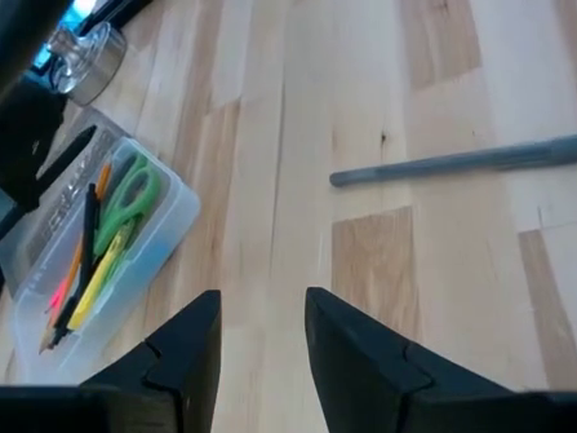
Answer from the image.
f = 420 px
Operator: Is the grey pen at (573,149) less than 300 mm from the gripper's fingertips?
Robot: Yes.
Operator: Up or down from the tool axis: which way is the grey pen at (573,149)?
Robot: Up.
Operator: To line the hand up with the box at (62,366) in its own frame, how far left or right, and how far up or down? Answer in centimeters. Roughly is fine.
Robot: Left 14 cm and down 15 cm.
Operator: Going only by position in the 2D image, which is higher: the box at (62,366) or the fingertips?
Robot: The fingertips.
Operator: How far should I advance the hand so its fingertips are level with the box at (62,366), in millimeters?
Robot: 178 mm.
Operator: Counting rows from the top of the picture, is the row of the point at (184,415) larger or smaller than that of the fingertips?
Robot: Larger.
